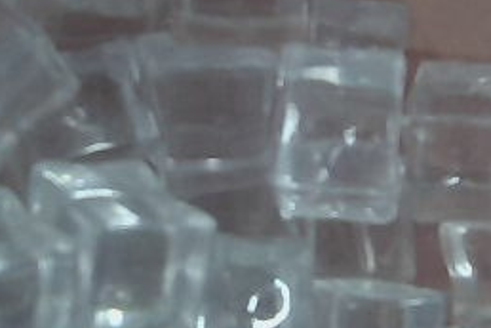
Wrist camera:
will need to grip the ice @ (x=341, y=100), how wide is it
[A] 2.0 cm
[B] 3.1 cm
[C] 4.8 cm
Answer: [A]
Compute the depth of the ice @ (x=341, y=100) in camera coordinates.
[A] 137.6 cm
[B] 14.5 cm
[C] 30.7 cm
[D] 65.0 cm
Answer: [B]
